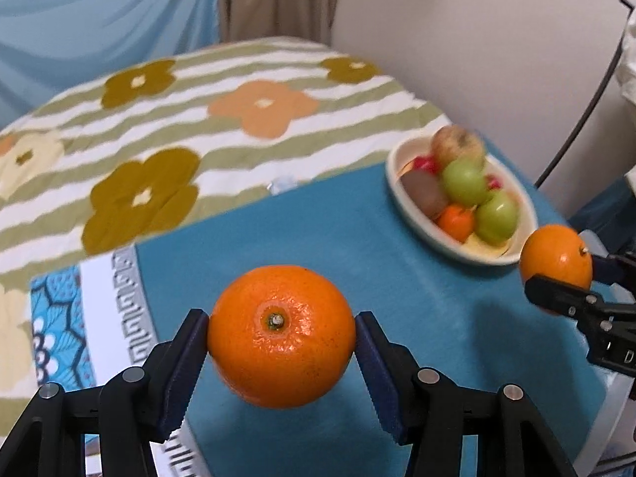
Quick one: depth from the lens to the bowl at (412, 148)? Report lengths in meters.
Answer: 0.340 m
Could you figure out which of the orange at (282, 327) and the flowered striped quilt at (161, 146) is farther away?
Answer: The flowered striped quilt
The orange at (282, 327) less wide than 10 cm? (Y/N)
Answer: Y
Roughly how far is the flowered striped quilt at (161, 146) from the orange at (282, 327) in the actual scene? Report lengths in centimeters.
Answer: 65.9 cm
